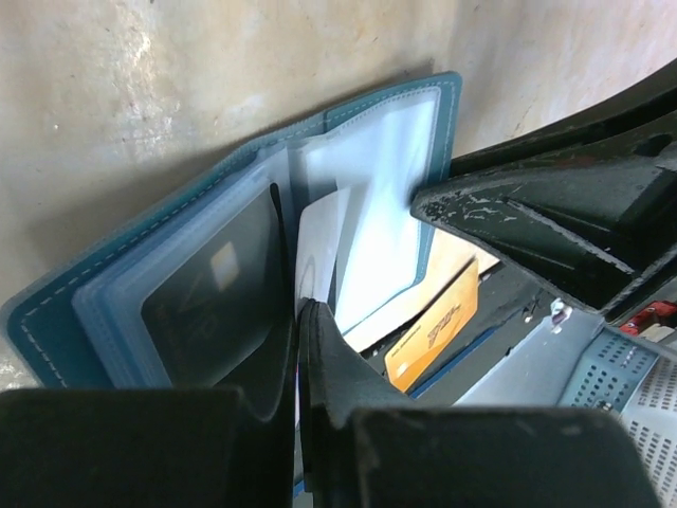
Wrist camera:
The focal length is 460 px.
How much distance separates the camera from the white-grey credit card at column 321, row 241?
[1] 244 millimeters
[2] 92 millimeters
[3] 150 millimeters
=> 3
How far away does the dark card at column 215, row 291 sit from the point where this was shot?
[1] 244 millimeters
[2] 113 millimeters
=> 2
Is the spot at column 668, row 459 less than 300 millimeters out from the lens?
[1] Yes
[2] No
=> 2
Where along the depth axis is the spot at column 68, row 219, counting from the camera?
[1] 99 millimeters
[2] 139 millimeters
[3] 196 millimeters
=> 1
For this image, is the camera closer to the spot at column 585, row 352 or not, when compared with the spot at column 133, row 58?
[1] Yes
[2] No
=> 2
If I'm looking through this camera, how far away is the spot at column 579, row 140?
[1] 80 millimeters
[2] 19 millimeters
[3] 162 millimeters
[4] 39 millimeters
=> 3
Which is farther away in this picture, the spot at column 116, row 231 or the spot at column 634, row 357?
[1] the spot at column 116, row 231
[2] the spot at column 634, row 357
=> 2
